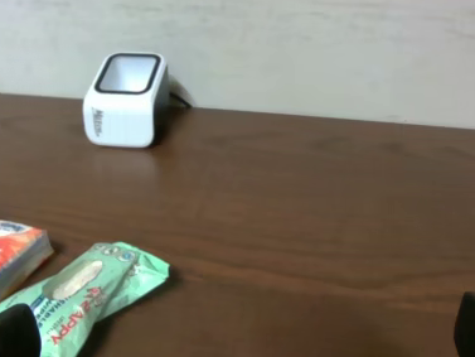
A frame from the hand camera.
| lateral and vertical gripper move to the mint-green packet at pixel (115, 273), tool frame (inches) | 4 to the left / 4 down |
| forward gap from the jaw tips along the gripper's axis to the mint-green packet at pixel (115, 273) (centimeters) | 17 |
